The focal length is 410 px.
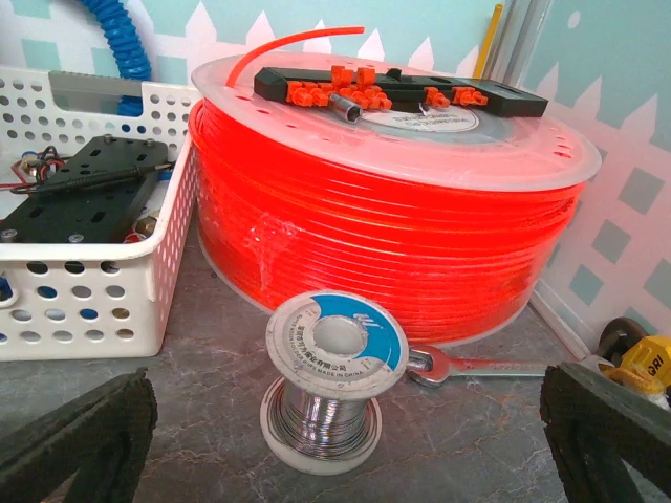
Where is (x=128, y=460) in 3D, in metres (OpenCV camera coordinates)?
(-0.044, 0.045, 0.087)

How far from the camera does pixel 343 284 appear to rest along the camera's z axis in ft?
0.78

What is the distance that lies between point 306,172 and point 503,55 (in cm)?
37.1

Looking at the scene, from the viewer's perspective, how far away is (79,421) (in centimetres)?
7.2

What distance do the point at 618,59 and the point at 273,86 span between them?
0.977ft

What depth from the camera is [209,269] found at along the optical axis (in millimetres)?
298

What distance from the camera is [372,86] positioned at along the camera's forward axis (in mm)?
290

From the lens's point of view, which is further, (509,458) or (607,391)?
(509,458)

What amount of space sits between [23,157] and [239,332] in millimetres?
284

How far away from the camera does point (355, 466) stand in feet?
0.64

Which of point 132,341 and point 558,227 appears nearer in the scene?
point 132,341

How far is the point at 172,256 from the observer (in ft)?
0.79

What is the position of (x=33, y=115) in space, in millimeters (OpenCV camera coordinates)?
(-282, -126, 379)

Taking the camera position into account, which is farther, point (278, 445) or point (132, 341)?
point (132, 341)

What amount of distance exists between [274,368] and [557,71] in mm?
399

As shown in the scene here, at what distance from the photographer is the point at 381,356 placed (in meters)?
0.17

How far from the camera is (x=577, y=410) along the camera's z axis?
8.2 centimetres

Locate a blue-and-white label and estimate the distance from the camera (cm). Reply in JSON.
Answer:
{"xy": [362, 341], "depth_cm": 17.8}

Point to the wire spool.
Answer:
(320, 419)
